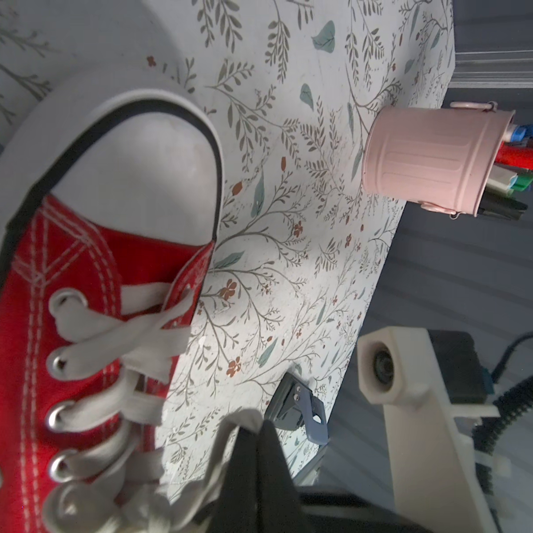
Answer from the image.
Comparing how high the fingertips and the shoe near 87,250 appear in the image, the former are lower.
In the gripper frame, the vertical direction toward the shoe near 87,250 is up.
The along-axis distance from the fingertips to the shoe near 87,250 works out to 0.7in.
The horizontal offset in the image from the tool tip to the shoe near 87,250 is 1.9in to the left.
